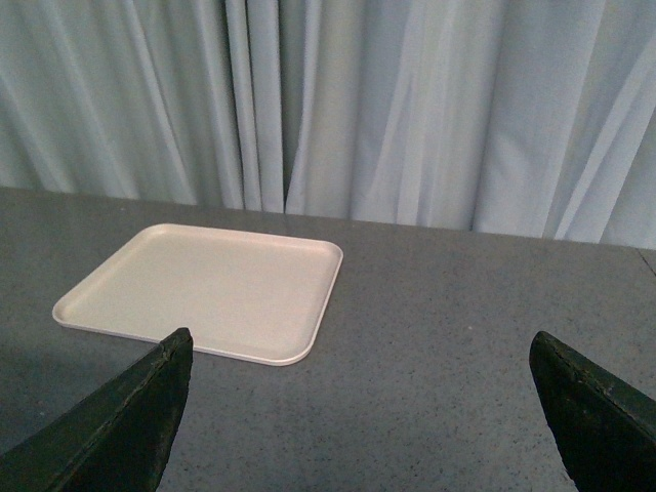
- point x=116, y=272 depth value (centimeters): 54.3
- point x=147, y=276 z distance from camera (centimeters): 53.5
- farther object (point x=86, y=472 | point x=54, y=82): point x=54, y=82
- measured depth of point x=117, y=349 (centimeters): 42.6
